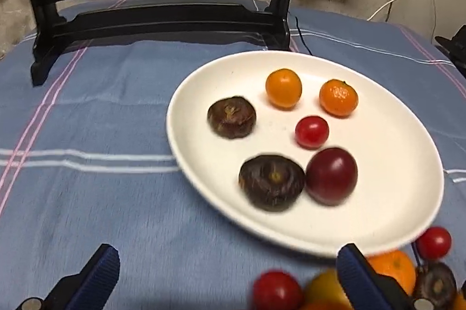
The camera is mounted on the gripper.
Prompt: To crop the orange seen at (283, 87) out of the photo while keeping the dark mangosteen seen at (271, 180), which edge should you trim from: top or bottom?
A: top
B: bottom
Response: A

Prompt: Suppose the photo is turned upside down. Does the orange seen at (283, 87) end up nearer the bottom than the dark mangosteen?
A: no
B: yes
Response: B

